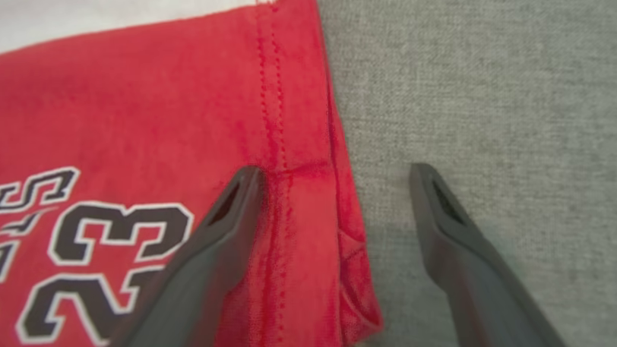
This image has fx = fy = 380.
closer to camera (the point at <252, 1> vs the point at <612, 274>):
The point at <612, 274>.
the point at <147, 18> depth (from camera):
12 centimeters.
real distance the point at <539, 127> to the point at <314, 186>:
6 centimeters.
